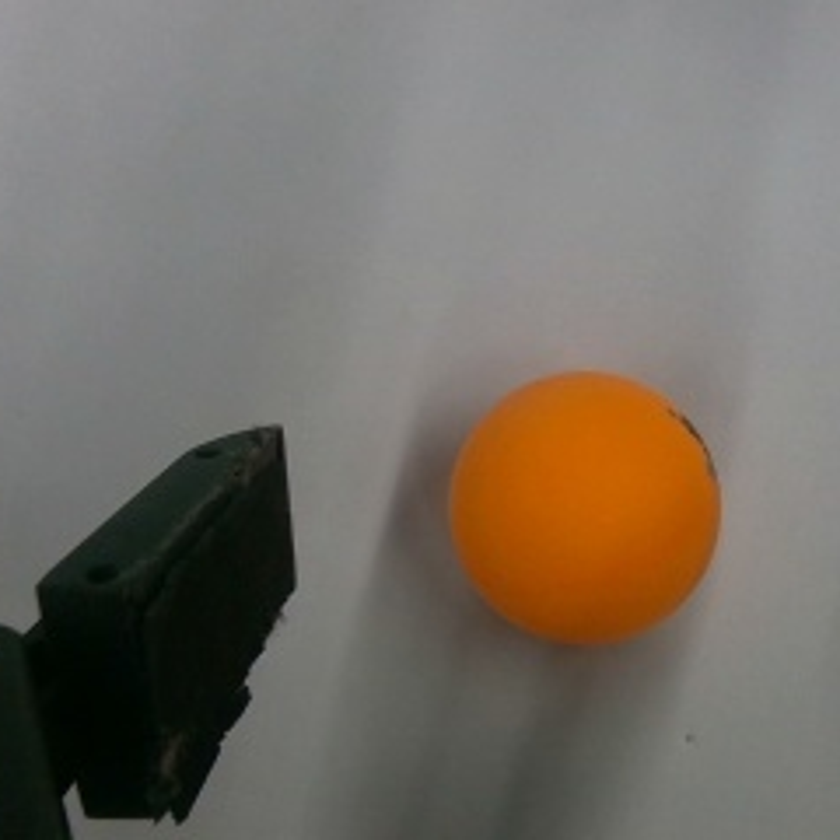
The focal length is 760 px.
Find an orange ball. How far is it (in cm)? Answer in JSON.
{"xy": [586, 509], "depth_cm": 10.1}
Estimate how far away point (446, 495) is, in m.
0.138
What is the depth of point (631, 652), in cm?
13.7
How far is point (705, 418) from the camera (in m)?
0.141
